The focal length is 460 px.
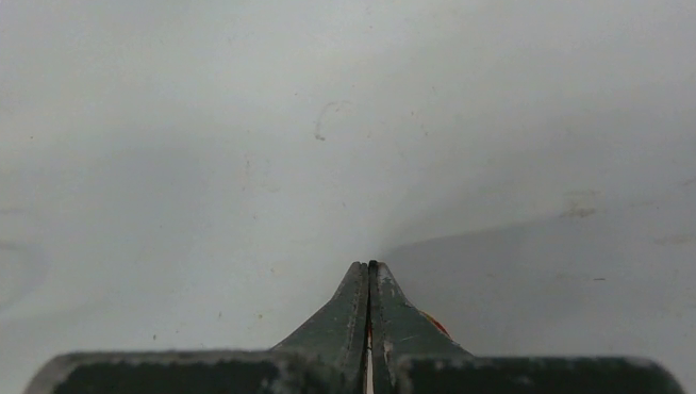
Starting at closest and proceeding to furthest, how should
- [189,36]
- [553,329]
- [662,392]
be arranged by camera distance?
[662,392] → [553,329] → [189,36]

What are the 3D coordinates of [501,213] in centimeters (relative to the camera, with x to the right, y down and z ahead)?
(5.1, 0.5, 14.8)

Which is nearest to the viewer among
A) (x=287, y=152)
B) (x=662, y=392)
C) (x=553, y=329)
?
(x=662, y=392)

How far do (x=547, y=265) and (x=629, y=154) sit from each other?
4.6 cm

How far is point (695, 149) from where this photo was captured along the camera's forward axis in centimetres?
14.1

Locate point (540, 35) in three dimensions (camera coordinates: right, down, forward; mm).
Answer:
(69, -58, 164)

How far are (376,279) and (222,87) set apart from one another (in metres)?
0.107

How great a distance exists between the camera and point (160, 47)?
0.652 feet

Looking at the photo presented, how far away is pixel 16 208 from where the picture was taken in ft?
0.620

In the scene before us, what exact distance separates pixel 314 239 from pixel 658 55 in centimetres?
13.4

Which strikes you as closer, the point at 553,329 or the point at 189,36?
the point at 553,329

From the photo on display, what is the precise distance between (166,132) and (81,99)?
4.6 centimetres

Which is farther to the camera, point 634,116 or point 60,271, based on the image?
point 60,271

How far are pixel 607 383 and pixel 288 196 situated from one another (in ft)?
0.460

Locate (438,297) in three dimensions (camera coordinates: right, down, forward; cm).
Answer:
(2.9, 3.2, 14.4)

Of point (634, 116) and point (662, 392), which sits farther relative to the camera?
point (634, 116)

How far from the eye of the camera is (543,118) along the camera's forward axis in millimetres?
155

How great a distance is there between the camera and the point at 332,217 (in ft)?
0.523

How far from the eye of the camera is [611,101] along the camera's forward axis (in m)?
0.151

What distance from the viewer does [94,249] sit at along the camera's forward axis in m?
0.176

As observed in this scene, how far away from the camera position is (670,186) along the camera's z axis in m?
0.139

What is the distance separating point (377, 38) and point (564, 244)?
0.102m

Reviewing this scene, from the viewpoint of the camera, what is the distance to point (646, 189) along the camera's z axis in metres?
0.140
